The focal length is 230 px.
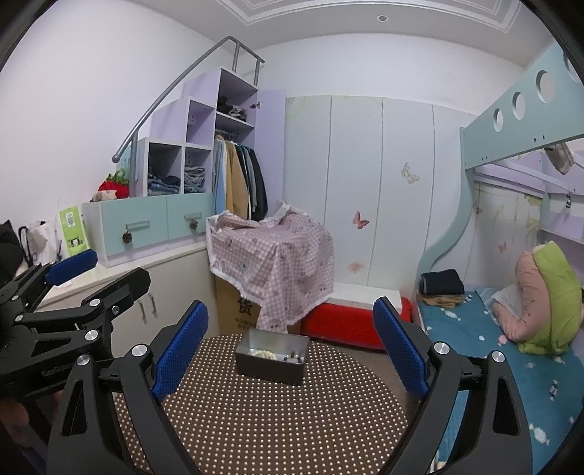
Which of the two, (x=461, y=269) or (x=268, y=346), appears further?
(x=461, y=269)

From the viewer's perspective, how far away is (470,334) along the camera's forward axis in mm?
859

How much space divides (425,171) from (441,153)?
7.84 inches

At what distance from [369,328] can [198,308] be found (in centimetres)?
149.8

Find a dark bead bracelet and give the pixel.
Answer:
(295, 357)

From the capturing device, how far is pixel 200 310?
108 mm

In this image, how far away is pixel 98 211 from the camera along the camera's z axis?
0.712m

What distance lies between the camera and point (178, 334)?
0.085 m

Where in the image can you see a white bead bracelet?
(265, 353)

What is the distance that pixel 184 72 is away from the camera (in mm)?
935

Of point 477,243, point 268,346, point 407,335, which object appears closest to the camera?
point 407,335

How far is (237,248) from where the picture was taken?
116.0cm

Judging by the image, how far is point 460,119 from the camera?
1122 millimetres

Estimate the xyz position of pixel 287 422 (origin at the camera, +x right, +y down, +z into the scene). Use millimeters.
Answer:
(1, 317, 305)

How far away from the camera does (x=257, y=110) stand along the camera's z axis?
1.639 meters

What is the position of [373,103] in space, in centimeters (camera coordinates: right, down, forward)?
(65.1, -106.0, 138.2)

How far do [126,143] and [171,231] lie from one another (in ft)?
1.734

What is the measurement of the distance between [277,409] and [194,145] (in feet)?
4.271

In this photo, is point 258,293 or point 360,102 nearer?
point 258,293
